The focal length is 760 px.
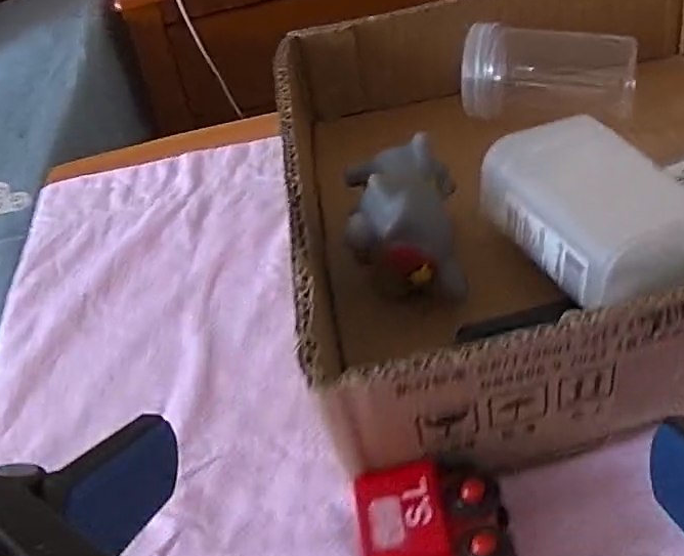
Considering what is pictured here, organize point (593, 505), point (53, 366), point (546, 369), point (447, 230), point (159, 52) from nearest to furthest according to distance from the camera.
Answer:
point (546, 369) → point (593, 505) → point (447, 230) → point (53, 366) → point (159, 52)

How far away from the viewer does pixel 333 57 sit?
41.3 cm

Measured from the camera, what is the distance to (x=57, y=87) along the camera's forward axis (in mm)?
766

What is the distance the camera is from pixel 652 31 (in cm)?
42.3

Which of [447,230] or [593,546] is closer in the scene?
[593,546]

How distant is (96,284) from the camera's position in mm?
396

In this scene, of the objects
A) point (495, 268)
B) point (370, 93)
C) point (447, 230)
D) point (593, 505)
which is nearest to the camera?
point (593, 505)

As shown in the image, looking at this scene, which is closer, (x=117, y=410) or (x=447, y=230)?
(x=447, y=230)

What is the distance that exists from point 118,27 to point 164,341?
720 millimetres

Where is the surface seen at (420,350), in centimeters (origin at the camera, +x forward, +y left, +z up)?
(30.7, -3.1, -2.9)

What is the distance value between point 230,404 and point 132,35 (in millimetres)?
719

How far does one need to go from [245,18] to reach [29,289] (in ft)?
1.981

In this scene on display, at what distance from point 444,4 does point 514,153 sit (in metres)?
0.140

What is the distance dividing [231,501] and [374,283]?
11.3 centimetres

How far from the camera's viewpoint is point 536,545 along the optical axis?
0.833 ft

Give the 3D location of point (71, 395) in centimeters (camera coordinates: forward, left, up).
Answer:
(34.5, 12.9, -5.6)

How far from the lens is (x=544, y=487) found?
27.0cm

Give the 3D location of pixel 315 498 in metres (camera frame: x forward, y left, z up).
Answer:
(0.286, 0.011, -0.085)

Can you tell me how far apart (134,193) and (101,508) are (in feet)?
1.177

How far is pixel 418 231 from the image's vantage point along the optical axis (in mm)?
291

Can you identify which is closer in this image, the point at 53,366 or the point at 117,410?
the point at 117,410

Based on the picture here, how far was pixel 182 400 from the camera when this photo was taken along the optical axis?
332mm

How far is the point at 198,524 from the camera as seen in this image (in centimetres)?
28.6
